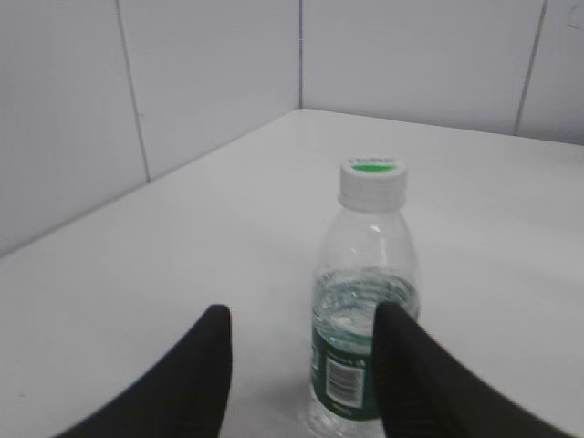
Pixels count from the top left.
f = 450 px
Relative to the camera, the surface at 37,148 is deeper than the surface at 47,422 by 172 mm.
The depth offset of the surface at 346,20 relative to the surface at 537,393 is 538 mm.
Of the surface at 269,102 and the surface at 367,170, nearest the camera position is the surface at 367,170.
The 3D distance between the surface at 346,20 and the surface at 537,393 comes to 719 mm.
From the surface at 37,148 to the surface at 367,170 it is 387 mm.
Measured from the camera, the surface at 248,392 is 311 mm away.
The Euclidean distance from the surface at 47,422 to the surface at 269,102 measures 646 mm.
